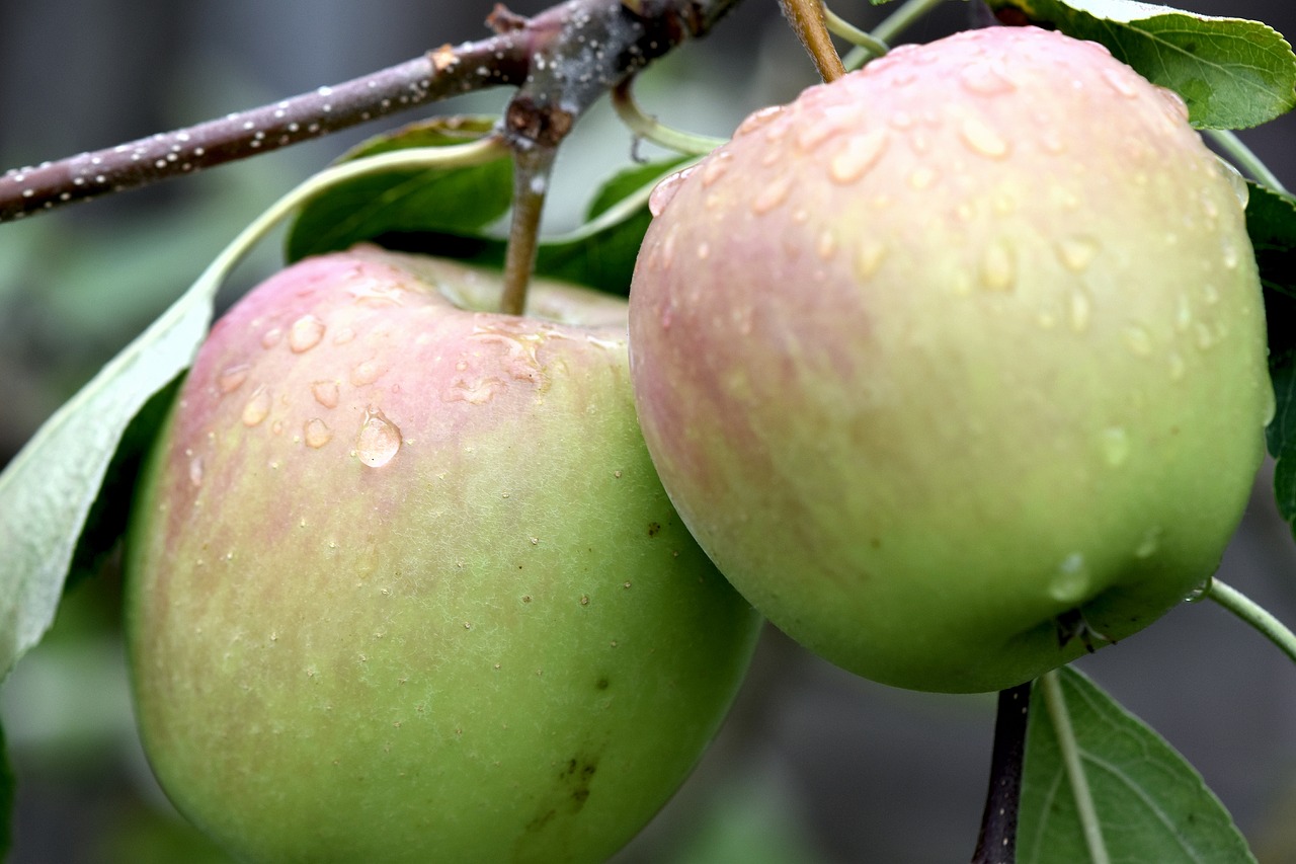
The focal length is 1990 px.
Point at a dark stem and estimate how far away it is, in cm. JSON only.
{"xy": [525, 225], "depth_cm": 28.3}
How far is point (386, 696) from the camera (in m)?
0.242
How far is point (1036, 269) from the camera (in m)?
0.204
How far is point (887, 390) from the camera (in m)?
0.206
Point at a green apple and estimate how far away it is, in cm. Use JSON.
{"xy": [957, 360], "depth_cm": 20.4}
